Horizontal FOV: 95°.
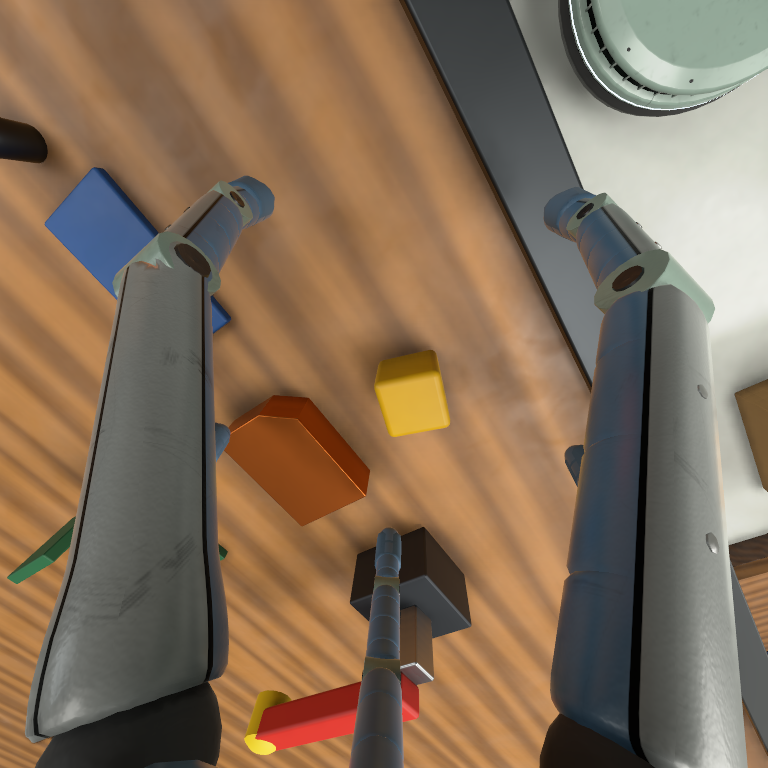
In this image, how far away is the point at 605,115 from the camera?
83.1 cm

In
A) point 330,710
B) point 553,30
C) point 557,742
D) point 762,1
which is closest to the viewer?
point 557,742

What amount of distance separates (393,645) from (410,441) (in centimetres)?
13.0

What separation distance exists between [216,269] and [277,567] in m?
0.33

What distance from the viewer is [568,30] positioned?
0.64m

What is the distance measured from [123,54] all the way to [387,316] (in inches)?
7.03

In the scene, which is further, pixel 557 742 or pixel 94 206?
pixel 94 206

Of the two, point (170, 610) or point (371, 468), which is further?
point (371, 468)

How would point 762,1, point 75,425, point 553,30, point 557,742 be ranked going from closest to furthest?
point 557,742
point 75,425
point 762,1
point 553,30

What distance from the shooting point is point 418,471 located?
0.873 feet

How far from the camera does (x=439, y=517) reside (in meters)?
0.28

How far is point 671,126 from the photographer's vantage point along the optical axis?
0.83m

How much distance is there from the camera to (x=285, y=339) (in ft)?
0.74

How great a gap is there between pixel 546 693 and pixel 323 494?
378mm

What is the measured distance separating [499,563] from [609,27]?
835mm

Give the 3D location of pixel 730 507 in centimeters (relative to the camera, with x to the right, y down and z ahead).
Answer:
(129.7, 46.2, 131.1)

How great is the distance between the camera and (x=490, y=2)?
0.14 metres

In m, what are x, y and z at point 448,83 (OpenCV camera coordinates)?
(0.029, -0.133, 0.155)

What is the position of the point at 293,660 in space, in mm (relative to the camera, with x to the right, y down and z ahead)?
(-103, 314, 397)

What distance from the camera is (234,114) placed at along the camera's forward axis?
0.575 ft

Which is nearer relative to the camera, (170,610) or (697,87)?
(170,610)

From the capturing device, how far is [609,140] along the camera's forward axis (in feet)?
2.79
